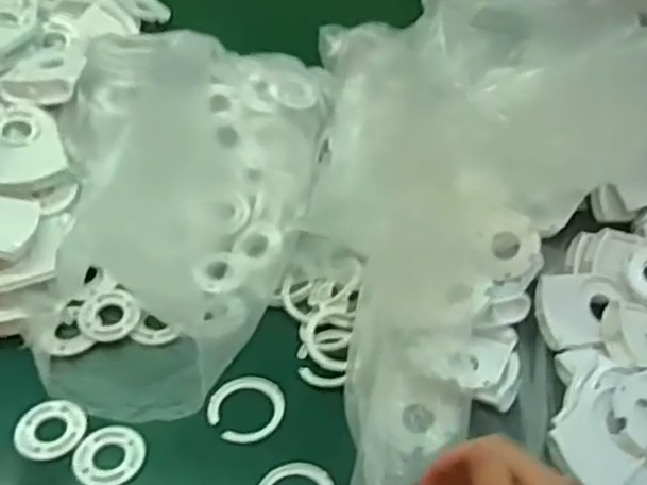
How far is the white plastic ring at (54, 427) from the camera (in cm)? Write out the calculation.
Opposite edges: (13, 432), (86, 432)
True span ~ 5.0 cm
Span in pixels = 86 - 13 = 73 px
Focal length ~ 730 px
Distance from the camera = focal length * true span / span in pixels = 730 * 5.0 / 73 = 50.0 cm
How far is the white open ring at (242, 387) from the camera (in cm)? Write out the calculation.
Opposite edges: (206, 408), (286, 408)
True span ~ 5.7 cm
Span in pixels = 286 - 206 = 80 px
Distance from the camera = focal length * true span / span in pixels = 730 * 5.7 / 80 = 52.0 cm
